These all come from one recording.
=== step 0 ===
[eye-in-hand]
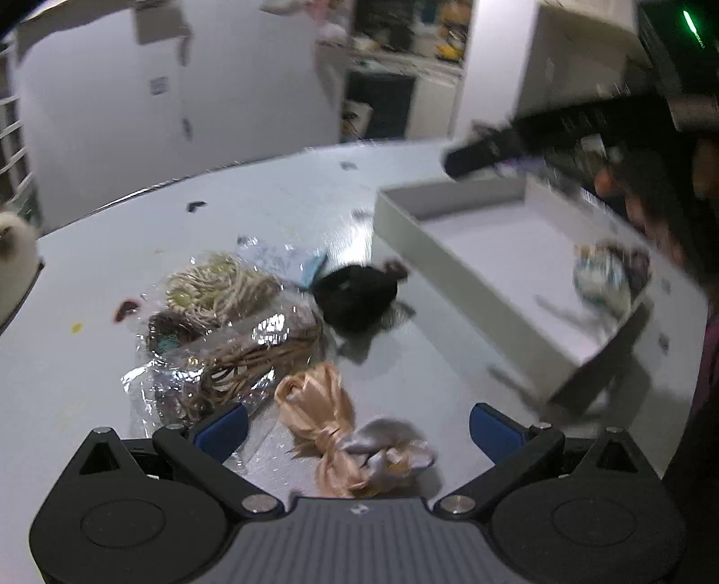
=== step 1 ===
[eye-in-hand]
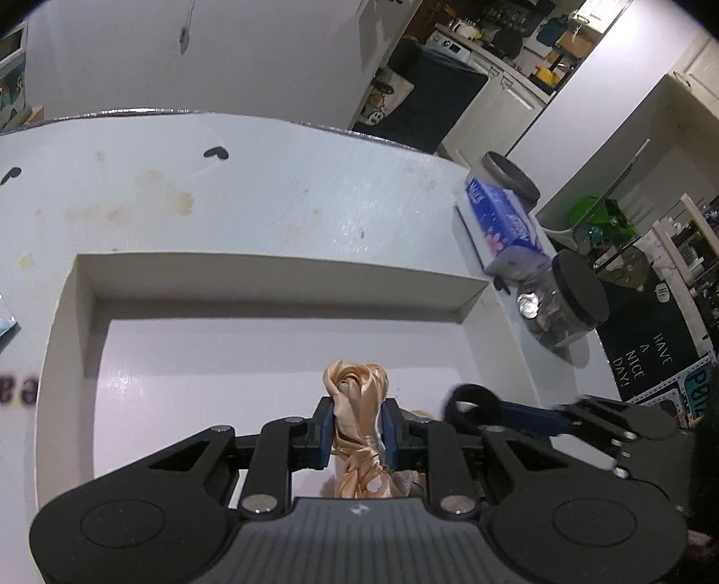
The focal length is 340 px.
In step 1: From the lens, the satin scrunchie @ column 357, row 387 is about 5.9 inches away.
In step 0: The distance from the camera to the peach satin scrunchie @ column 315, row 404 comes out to 7.6 inches.
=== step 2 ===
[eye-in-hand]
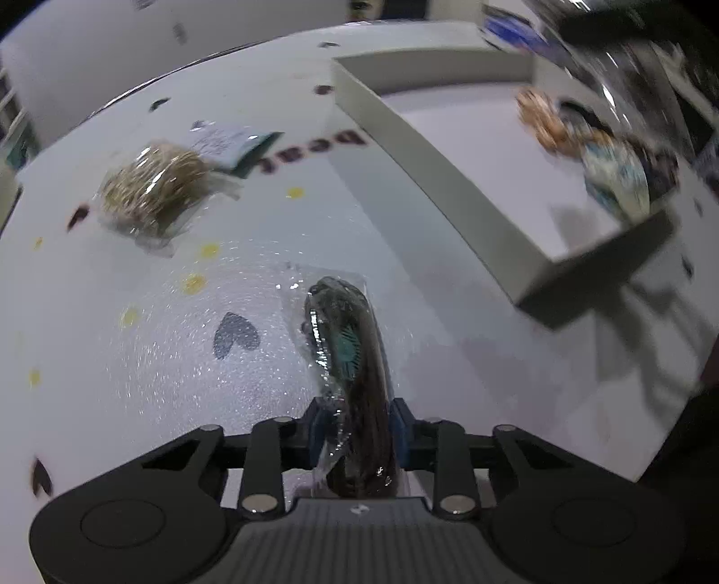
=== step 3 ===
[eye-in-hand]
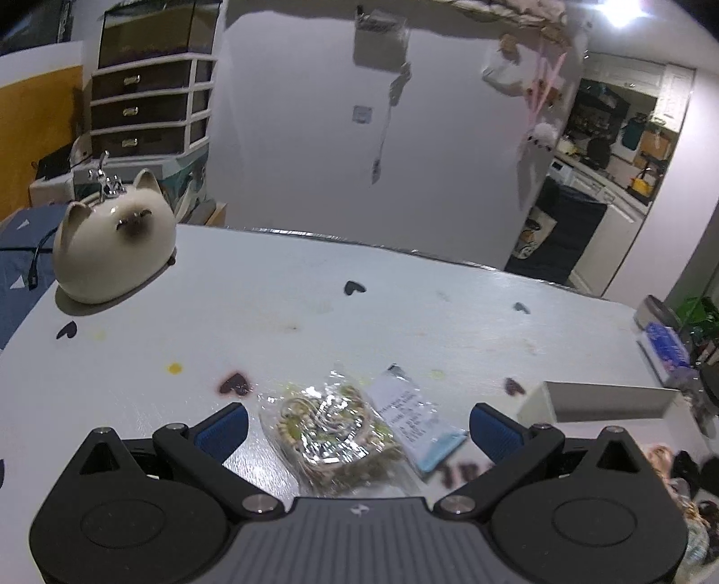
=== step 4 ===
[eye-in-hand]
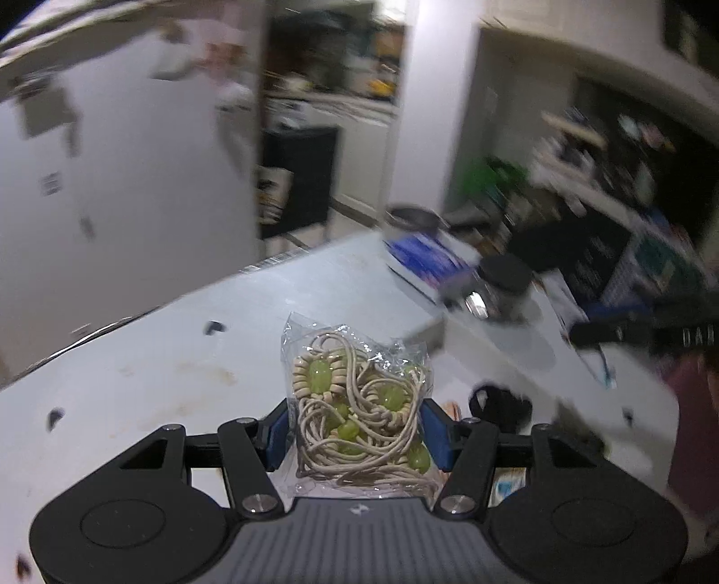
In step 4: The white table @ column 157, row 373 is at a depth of 13.7 inches.
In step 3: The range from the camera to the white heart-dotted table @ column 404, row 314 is 15.7 inches.
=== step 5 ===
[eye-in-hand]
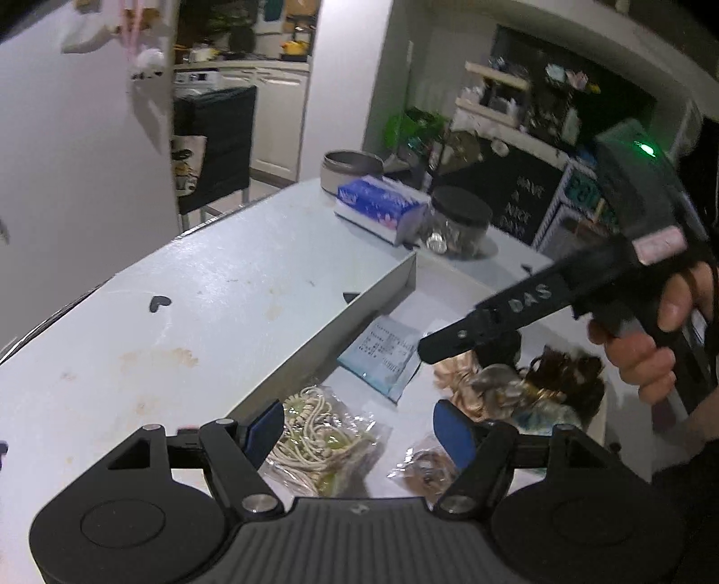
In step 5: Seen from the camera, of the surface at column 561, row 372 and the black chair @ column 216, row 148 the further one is the black chair @ column 216, row 148.
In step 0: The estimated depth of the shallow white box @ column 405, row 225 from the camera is 12.5 inches.
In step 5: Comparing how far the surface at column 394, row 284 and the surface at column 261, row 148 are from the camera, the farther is the surface at column 261, row 148.
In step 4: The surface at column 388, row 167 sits 74.8 inches from the camera.
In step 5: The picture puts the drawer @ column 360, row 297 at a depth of 12.2 inches.
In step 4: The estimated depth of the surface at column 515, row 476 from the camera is 10.2 inches.
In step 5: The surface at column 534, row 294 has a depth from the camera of 5.5 inches.
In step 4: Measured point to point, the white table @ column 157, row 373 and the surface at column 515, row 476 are 15.8 inches apart.
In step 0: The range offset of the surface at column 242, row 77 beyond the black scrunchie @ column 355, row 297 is 22.3 inches.
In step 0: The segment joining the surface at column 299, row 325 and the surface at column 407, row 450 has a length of 4.6 inches.
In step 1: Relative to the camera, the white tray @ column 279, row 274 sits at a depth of 8.4 inches.
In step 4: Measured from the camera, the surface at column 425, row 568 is 1.6 inches away.
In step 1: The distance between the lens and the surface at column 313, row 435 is 3.9 inches.
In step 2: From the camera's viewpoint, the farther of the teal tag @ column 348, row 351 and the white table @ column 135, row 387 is the white table.
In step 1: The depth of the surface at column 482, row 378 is 11.0 inches.
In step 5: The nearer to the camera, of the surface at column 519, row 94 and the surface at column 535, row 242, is the surface at column 519, row 94.
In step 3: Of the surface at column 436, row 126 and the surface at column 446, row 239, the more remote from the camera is the surface at column 446, row 239.
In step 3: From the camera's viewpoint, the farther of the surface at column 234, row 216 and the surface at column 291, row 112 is the surface at column 234, row 216.
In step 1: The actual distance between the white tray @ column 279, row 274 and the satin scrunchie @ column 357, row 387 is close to 4.0 inches.
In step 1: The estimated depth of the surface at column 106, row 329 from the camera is 7.0 inches.
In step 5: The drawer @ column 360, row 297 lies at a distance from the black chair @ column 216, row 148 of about 42.5 inches.
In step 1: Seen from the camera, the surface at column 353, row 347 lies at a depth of 9.7 inches.
